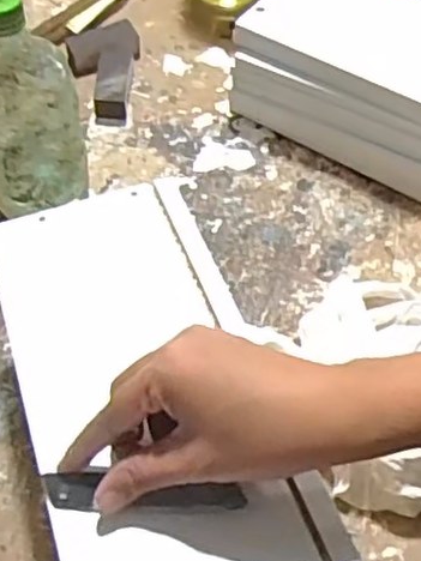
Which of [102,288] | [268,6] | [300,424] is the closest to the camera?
[300,424]

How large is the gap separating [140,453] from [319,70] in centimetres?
37.1

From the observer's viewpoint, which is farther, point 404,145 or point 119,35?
point 119,35

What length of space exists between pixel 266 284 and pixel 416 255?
123 mm

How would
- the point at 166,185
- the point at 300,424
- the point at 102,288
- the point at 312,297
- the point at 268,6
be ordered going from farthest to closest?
the point at 268,6
the point at 312,297
the point at 166,185
the point at 102,288
the point at 300,424

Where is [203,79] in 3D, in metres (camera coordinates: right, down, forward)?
(-0.007, -0.196, 0.730)

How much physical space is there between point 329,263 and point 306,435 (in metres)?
0.29

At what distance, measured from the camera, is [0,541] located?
1.634 feet

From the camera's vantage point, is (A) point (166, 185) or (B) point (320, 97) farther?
(B) point (320, 97)

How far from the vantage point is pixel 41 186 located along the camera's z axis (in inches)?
23.27

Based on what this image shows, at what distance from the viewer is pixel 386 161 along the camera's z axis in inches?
24.91

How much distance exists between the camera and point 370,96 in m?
0.60

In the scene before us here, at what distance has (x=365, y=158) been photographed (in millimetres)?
642

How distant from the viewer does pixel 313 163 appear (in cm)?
66.8

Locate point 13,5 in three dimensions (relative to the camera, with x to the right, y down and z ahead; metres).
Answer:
(-0.129, -0.180, 0.491)

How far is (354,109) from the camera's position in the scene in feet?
2.02

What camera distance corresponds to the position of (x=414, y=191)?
63.5 centimetres

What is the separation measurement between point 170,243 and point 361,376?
190 millimetres

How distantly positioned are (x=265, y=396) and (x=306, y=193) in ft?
1.10

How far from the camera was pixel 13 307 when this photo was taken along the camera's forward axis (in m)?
0.47

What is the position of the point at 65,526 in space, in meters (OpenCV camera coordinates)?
(-0.069, 0.117, 0.384)

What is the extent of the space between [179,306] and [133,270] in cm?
4.3

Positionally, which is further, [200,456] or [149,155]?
[149,155]
